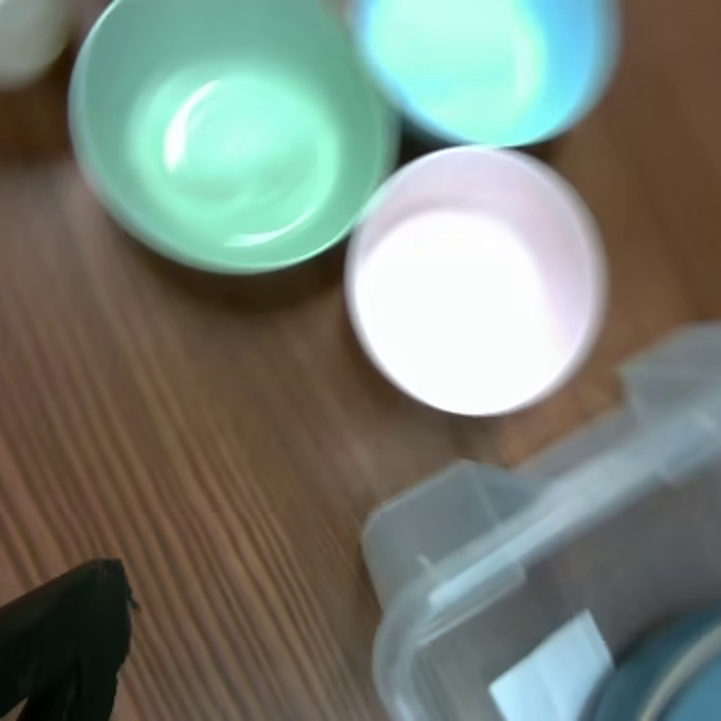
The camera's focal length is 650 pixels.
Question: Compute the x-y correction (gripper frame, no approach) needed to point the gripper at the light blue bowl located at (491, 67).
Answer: right by 2.3 centimeters; up by 6.2 centimeters

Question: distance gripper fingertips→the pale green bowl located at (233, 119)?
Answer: 27.2 centimeters

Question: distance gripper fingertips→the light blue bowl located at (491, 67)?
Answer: 30.9 centimeters

